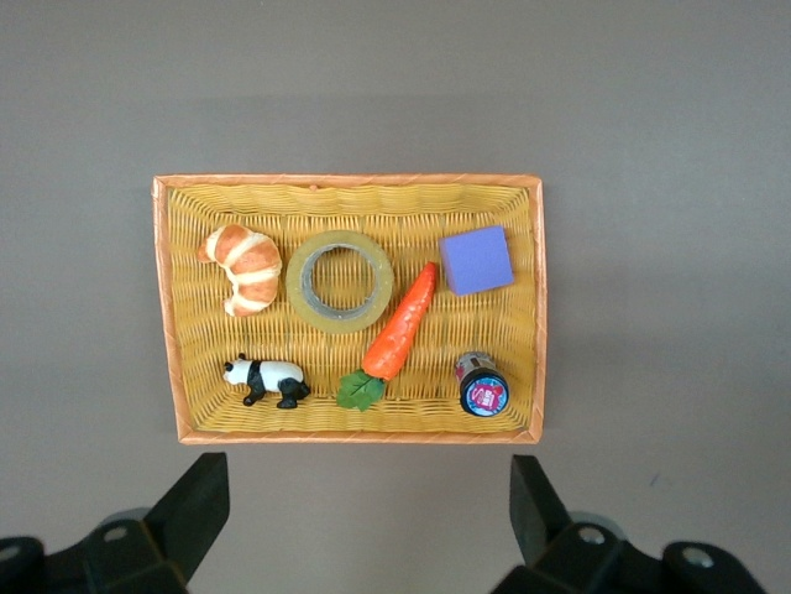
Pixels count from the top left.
Hey, could you tell me where the croissant sits relative to the gripper camera? Give me x, y, z in centimeters, with the axes defined as x forward, y right, z down. (49.8, -15.7, -4.7)
What translation, in centimeters, carries the fingertip point onto the tape? Express it along the camera axes: x forward, y right, z down. (34.5, -5.9, -4.2)
